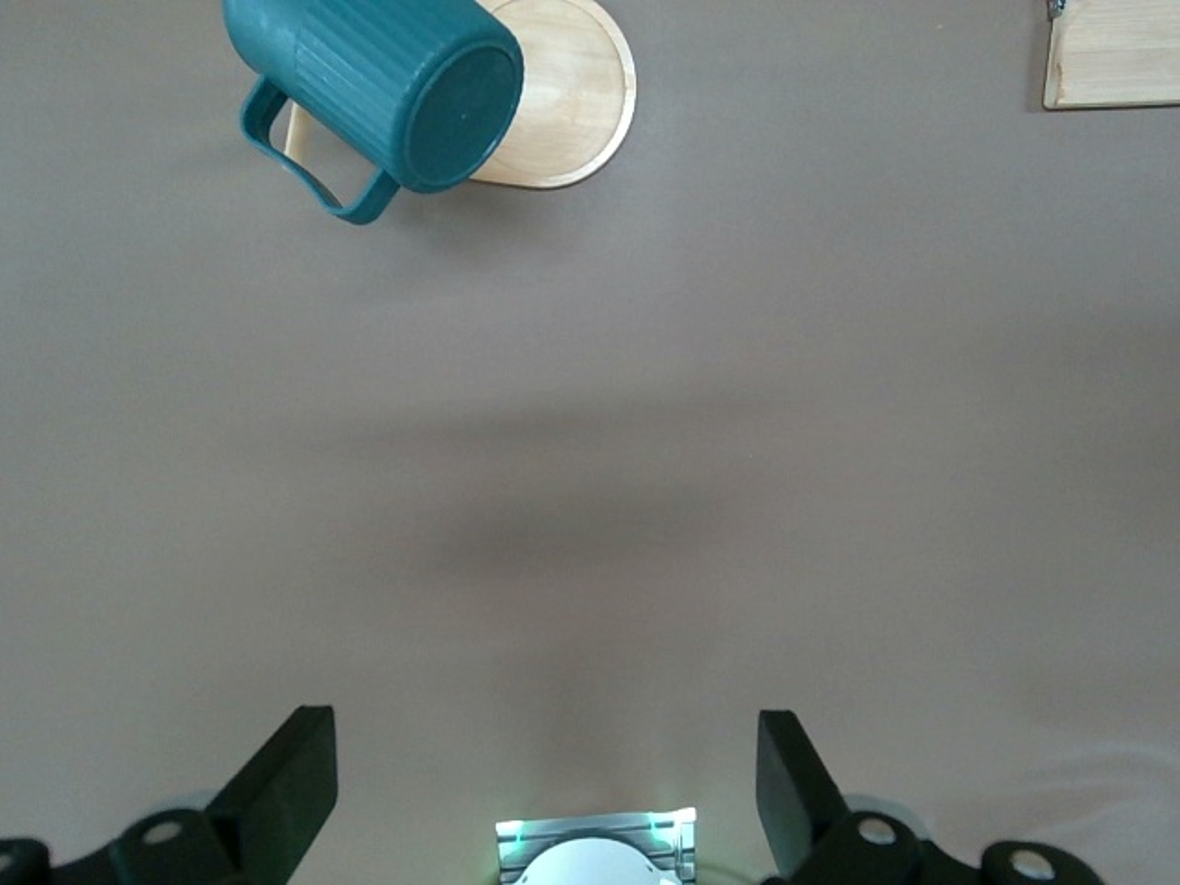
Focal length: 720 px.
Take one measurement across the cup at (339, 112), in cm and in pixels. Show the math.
Actual size ≈ 12.1 cm
Opposite edges: (242, 112), (515, 112)
Apparent size = 515 − 242 = 273 px
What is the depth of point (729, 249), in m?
0.56
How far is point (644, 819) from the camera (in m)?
0.70
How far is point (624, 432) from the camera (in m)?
0.59
